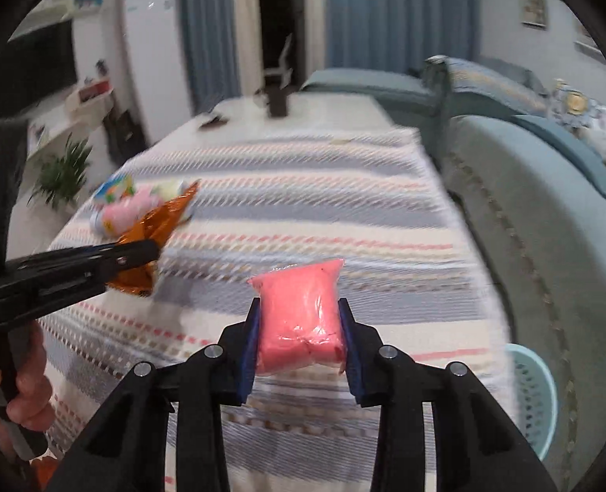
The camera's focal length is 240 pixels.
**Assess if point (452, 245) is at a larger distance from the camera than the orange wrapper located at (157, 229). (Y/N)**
Y

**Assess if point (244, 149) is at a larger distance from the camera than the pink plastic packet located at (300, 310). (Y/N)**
Y

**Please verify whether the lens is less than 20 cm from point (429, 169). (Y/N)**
N

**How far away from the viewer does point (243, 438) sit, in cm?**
Approximately 11.9 cm

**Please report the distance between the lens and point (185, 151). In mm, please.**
Approximately 470 mm

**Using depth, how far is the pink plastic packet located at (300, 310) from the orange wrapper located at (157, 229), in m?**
Approximately 0.128 m

